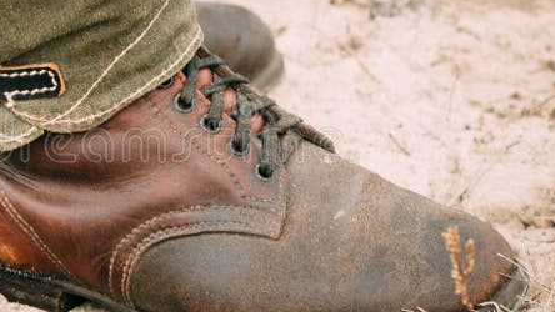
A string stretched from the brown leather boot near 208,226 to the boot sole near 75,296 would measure 9 cm.
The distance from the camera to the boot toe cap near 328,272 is 63 cm.
